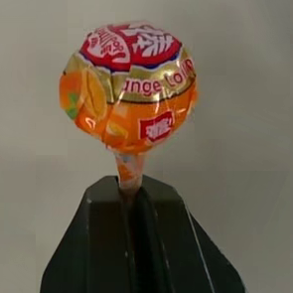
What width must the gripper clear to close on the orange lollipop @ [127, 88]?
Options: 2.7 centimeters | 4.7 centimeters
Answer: 2.7 centimeters
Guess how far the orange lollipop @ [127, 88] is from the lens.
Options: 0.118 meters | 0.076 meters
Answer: 0.076 meters
